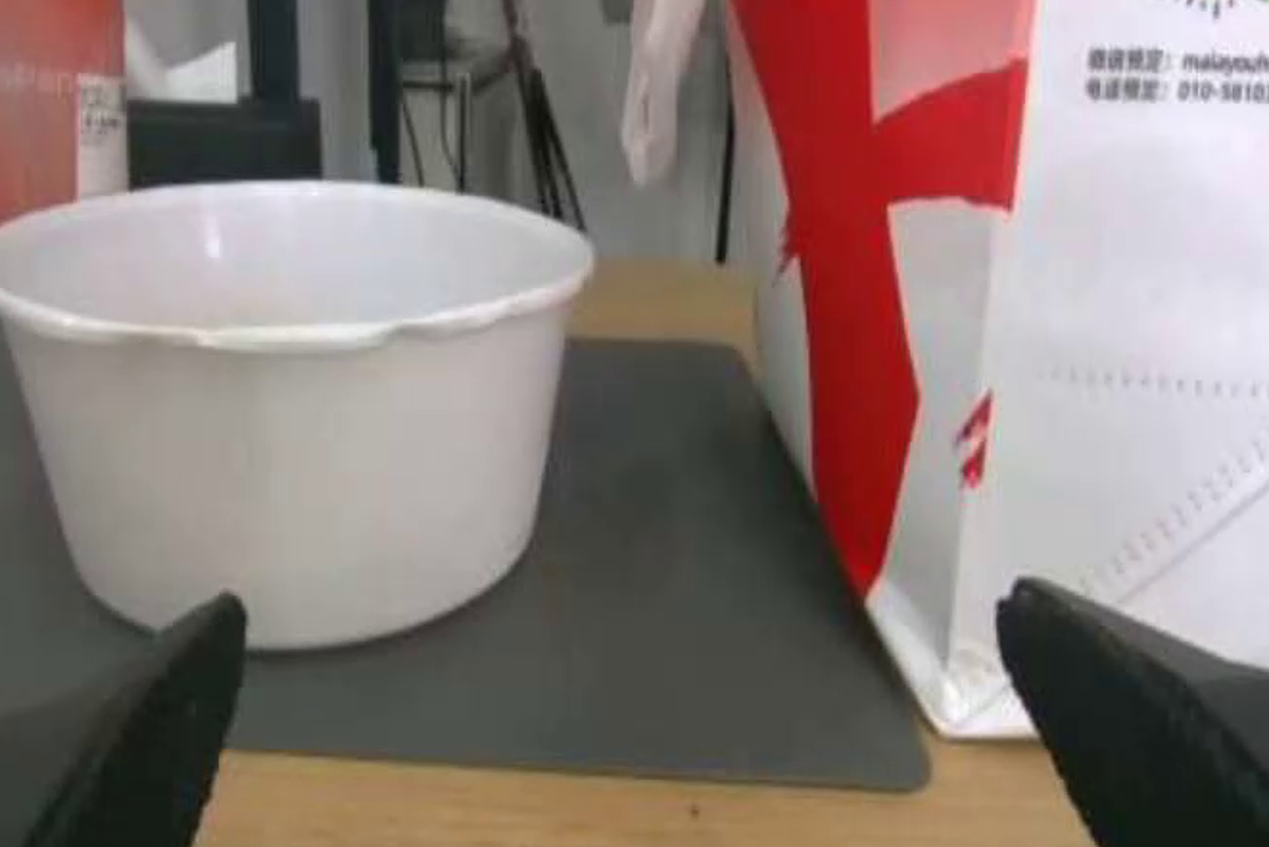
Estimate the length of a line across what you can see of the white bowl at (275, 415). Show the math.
Real size ≈ 18.2 cm
Opposite edges: (31, 415), (551, 415)
Size in the image = 551 − 31 = 520 px
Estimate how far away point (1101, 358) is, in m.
0.279
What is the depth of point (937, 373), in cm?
29.7
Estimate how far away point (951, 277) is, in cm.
28.8
